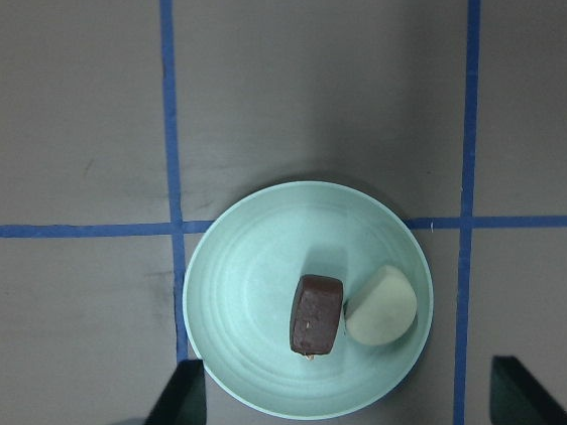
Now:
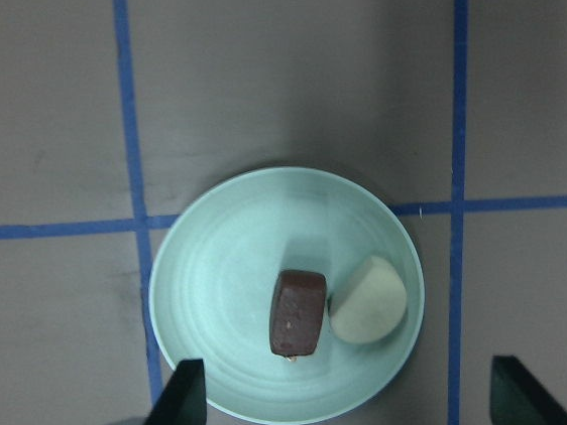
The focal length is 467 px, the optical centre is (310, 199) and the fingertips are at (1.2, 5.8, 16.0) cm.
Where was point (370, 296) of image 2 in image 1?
[383, 302]
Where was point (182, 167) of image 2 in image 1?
[215, 178]
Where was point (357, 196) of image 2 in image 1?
[373, 210]
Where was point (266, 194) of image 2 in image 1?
[291, 205]
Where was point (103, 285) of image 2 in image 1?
[140, 283]
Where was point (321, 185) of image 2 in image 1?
[340, 199]
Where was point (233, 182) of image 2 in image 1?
[261, 193]
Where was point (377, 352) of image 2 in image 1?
[389, 355]
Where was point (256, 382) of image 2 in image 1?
[275, 378]
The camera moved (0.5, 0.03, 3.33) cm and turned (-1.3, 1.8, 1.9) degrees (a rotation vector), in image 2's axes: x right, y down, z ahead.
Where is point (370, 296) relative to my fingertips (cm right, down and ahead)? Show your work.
Match in image 1: (383, 302)
Lens distortion: small
With the camera's turn undone = (383, 302) rotated by (1.3, -1.8, -1.9) degrees = (371, 288)
Disparity in y = 288 - 296 = -8 px, too small to triangulate
Depth: about 32.7 cm
Right of the camera = (x - centre x) * depth / focal length = (370 - 310) * 32.7 / 467 = 4.2 cm
Down from the camera = (y - centre y) * depth / focal length = (296 - 199) * 32.7 / 467 = 6.8 cm
From the fingertips = (right, down, depth) - fingertips = (4.2, 6.8, 32.7) - (1.2, 5.8, 16.0) = (3.0, 1.0, 16.7) cm
Between the fingers? no
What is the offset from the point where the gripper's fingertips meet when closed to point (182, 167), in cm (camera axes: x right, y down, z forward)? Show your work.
Match in image 1: (215, 178)
Lens distortion: small
With the camera's turn undone = (215, 178) rotated by (1.3, -1.8, -1.9) degrees = (199, 171)
Disparity in x = 199 - 182 = 17 px
Pixels from centre = 199 - 310 = -111 px
Depth = (focal length * move right - pixels from centre * move ahead) / disparity = (467 * 0.5 - (-111) * 3.33) / 17 = (233.5 - (-369.63)) / 17 = 603.13 / 17 = 35.5 cm
Right of the camera = (x - centre x) * depth / focal length = (182 - 310) * 35.5 / 467 = -9.7 cm
Down from the camera = (y - centre y) * depth / focal length = (167 - 199) * 35.5 / 467 = -2.4 cm
From the fingertips = (right, down, depth) - fingertips = (-9.7, -2.4, 35.5) - (1.2, 5.8, 16.0) = (-10.9, -8.2, 19.5) cm
Between the fingers? no
